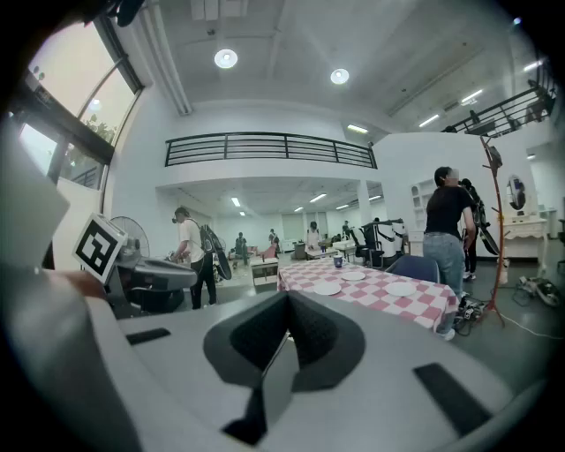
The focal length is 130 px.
Can the camera see the plates right now? Reply YES or NO.
YES.
How far is pixel x=247, y=141 from where the picture was taken?
2.92 m.
In this picture, how far from the camera is pixel x=367, y=257?
2.49 m.
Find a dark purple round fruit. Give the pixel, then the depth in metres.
Not in this picture.
